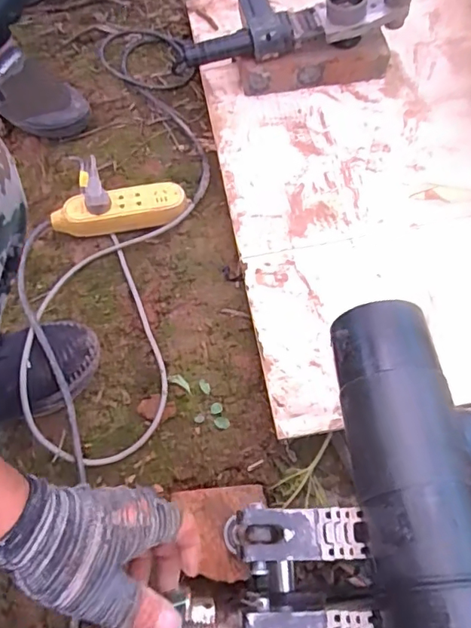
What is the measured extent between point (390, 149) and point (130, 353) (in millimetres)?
492

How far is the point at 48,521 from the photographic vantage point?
0.336 meters

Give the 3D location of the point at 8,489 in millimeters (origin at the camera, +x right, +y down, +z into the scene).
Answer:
(-139, 107, 326)

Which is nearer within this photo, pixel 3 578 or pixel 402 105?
pixel 3 578

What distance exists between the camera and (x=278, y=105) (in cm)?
81.6

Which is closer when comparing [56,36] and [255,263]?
[255,263]

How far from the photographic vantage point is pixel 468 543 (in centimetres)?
35.9

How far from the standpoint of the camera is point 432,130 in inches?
31.04

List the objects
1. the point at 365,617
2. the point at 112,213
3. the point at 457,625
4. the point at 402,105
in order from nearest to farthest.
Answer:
the point at 457,625, the point at 365,617, the point at 112,213, the point at 402,105

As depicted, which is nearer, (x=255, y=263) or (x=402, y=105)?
(x=255, y=263)

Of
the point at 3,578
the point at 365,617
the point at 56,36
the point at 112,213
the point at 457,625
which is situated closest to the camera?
the point at 457,625

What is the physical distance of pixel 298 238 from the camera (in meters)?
0.725

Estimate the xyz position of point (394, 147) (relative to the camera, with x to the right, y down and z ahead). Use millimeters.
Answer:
(244, -256, 776)

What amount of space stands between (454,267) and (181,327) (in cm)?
38.0

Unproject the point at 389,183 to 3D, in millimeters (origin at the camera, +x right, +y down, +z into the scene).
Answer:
(228, -194, 752)

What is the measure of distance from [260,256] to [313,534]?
0.400 metres

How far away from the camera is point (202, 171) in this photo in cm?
81.0

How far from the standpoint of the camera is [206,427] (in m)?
0.671

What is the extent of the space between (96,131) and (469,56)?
0.654 metres

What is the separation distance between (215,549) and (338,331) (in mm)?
305

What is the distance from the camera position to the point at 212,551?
601mm

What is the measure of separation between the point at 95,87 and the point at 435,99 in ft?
1.872

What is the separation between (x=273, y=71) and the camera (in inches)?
31.16
